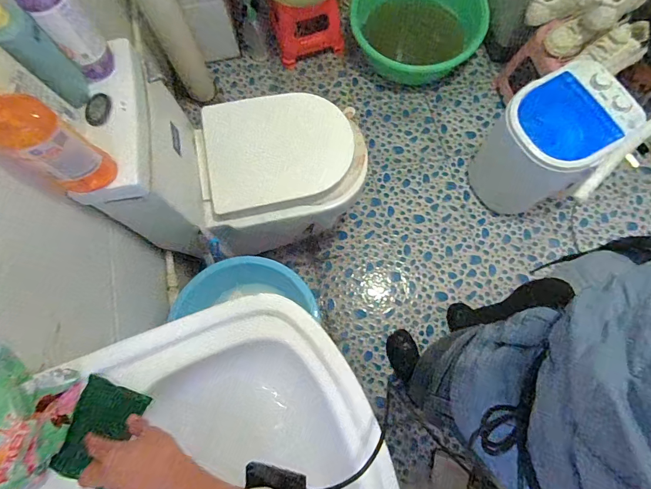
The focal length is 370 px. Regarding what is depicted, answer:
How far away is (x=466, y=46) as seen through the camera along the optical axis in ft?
5.673

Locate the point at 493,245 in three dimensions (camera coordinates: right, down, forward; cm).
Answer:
(65.7, 0.6, 146.3)

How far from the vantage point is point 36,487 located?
19.14 inches

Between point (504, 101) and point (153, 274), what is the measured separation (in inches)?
62.83

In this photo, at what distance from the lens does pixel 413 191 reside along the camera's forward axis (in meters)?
1.532

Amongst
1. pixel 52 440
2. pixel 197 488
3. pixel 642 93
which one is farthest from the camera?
pixel 642 93

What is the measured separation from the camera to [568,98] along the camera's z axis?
3.704ft

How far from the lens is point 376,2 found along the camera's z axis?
160.1 centimetres

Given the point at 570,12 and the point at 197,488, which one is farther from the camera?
the point at 570,12

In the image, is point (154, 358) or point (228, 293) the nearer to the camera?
point (154, 358)

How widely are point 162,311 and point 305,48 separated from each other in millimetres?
1319

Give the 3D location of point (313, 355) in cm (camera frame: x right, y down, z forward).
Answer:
(-1.7, 15.4, 51.8)

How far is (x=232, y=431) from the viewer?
1.834 ft

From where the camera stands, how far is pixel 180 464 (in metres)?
0.394

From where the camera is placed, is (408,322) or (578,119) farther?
(408,322)

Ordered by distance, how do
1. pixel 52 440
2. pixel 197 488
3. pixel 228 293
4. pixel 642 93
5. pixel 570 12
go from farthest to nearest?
pixel 642 93
pixel 570 12
pixel 228 293
pixel 52 440
pixel 197 488

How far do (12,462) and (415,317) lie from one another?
1.209 metres

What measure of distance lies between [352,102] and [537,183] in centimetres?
85.6

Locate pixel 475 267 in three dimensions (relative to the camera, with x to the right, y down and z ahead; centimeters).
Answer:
(57.7, 8.7, 143.5)

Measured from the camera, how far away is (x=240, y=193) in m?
1.057

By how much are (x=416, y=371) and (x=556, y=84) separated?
104.0cm

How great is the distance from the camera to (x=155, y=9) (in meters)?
1.367

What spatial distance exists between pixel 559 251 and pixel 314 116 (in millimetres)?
1095
